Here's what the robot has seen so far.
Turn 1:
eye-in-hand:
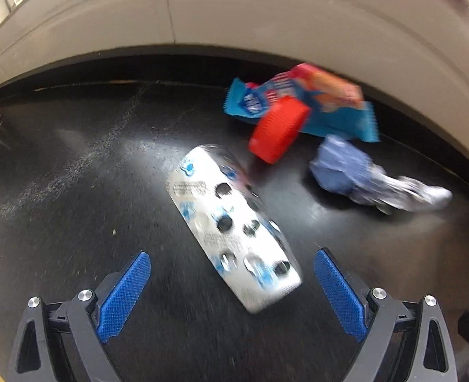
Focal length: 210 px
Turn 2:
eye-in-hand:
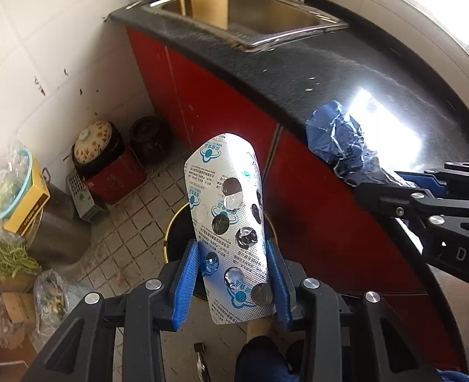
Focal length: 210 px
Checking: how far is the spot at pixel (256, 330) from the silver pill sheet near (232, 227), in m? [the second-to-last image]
0.073
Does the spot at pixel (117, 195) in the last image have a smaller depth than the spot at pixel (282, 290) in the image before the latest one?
nope
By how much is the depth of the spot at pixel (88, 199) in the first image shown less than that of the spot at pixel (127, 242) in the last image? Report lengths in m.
0.743
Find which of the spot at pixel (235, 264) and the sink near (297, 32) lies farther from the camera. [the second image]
sink near (297, 32)
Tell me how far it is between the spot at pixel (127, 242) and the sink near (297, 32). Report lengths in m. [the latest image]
1.022
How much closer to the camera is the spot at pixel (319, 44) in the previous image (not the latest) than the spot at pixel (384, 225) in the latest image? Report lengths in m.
0.063
